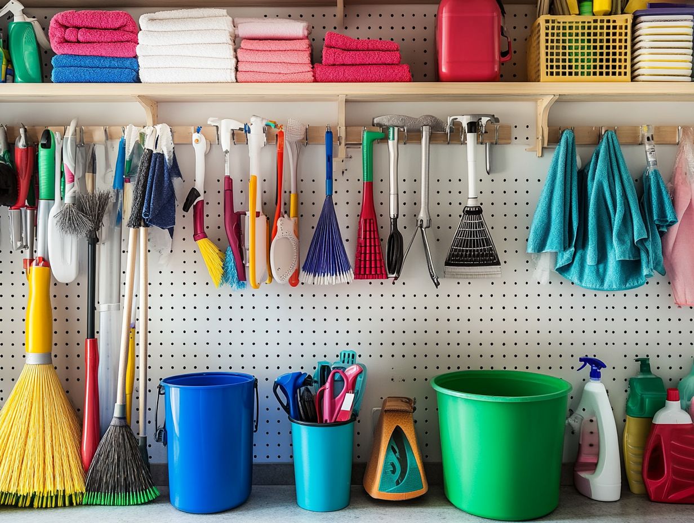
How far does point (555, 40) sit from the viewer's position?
1554 mm

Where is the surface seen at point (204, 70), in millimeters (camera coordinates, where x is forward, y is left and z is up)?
(1536, 396, 529)

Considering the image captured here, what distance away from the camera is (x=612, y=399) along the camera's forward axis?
1.71 m

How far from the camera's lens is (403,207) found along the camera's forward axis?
1.71 metres

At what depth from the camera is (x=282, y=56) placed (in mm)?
1554

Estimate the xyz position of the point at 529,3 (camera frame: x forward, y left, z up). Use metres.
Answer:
(1.72, -0.57, 0.80)

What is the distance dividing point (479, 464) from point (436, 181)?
0.82 metres

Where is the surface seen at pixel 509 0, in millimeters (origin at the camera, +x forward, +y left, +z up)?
(1696, -498, 798)

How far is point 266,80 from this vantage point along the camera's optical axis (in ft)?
5.08

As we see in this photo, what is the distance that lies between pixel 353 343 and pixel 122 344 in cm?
67

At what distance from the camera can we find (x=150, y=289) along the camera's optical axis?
1.70m

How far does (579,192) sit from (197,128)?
117 cm

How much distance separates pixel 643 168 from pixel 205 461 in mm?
1544

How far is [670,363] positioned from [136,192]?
1.67m

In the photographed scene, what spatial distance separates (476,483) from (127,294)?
1.08 m

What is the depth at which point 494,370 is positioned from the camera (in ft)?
5.44

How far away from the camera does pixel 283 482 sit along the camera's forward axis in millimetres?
1687

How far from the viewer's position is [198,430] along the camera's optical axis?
1.45m
